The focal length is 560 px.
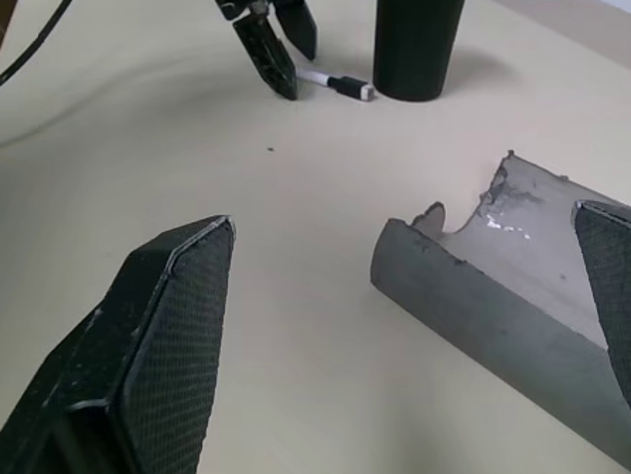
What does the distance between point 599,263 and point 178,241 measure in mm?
69

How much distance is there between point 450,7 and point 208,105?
0.198 metres

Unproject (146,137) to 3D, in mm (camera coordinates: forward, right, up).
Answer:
(378, -113, 67)

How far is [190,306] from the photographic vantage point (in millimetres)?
79

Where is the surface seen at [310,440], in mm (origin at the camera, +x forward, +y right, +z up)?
(207, -2, -73)

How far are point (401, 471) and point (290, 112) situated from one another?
0.289 m

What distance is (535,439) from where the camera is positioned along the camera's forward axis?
21.0 centimetres

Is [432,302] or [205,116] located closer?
[432,302]

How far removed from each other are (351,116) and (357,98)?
1.24 inches

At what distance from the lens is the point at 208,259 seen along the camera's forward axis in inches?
3.53

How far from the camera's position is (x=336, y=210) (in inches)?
12.76

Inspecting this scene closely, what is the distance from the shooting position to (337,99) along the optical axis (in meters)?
0.446

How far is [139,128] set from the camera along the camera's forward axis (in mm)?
388

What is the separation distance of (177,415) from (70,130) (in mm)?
352

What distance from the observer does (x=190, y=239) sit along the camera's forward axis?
8.6 centimetres

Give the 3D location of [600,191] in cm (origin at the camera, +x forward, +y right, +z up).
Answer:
(35.5, 18.8, 3.0)

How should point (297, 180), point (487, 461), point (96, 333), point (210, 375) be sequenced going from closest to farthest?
point (96, 333) < point (210, 375) < point (487, 461) < point (297, 180)

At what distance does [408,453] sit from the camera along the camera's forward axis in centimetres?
20.4

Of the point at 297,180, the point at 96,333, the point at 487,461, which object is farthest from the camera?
the point at 297,180

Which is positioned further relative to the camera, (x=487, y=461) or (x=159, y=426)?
(x=487, y=461)

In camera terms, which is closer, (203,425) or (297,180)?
(203,425)

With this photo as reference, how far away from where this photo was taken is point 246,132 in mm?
392

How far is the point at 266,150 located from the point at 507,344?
0.210 metres
